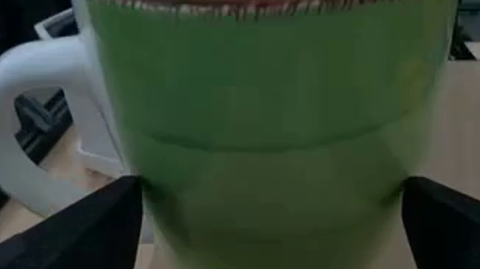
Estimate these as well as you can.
1. If an object sitting exactly at the photo's centre swapped places with the white handle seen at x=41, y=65, which way would that object move, right or left? Answer in JSON.
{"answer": "left"}
2. Imagine showing someone this image flipped left-to-right; which object would they see farther left, the white handle or the green mug? Answer in JSON.
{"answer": "the green mug"}
